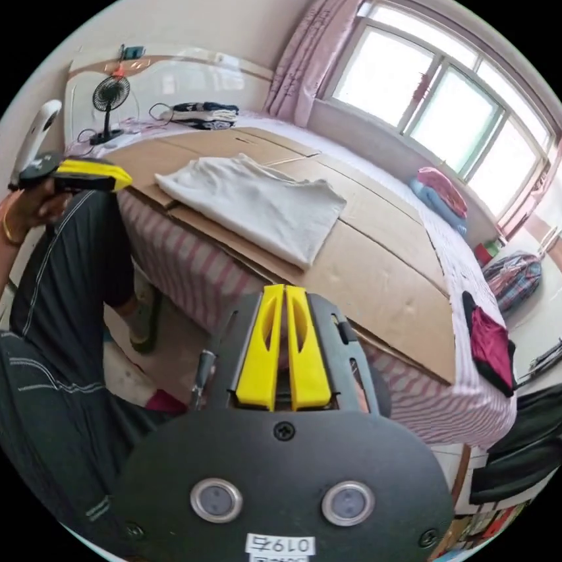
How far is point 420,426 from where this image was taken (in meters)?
0.37

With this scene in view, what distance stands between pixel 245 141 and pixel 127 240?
0.75m

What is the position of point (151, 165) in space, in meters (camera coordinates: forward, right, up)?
(0.440, -0.419, 0.377)

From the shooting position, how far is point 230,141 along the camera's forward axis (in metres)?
0.75

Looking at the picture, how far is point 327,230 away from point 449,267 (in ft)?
2.28

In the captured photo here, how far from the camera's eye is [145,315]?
2.379ft

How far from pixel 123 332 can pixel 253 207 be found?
0.96 m

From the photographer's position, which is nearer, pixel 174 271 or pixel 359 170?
pixel 174 271

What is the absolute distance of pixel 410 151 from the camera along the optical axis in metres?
1.65

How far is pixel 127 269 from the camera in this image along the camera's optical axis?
1.722ft

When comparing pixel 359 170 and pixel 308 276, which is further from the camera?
pixel 359 170

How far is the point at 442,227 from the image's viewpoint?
1.17m

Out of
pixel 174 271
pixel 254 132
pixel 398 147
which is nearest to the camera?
pixel 174 271

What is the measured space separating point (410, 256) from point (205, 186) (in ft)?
2.10

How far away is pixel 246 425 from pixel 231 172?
1.812 feet

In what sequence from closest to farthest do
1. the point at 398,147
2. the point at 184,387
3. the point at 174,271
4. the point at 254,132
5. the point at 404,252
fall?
the point at 174,271, the point at 404,252, the point at 184,387, the point at 254,132, the point at 398,147

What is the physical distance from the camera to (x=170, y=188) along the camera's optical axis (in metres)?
0.36

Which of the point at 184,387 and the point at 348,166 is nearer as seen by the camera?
the point at 184,387

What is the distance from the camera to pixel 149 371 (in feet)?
2.28

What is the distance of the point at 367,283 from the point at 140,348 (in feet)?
3.23

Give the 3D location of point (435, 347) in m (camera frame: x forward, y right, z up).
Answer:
(0.317, 0.358, -0.150)

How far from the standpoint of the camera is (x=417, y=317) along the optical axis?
0.35 m

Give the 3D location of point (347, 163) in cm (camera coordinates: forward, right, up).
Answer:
(127.6, 53.6, 96.5)
